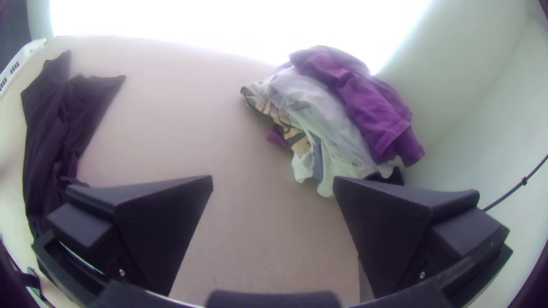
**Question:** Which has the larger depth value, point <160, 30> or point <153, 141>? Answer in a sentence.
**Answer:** That's point <160, 30>.

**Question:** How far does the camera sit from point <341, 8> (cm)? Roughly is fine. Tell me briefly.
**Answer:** Roughly 60 centimetres from the viewpoint.

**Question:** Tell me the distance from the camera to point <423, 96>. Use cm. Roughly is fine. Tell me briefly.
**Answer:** Around 66 centimetres.

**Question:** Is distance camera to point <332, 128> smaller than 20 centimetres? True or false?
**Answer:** False

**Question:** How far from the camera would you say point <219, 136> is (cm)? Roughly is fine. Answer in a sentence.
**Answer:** Point <219, 136> sits about 36 centimetres away.

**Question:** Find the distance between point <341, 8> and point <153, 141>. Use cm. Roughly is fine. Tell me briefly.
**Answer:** About 73 centimetres, straight-line.

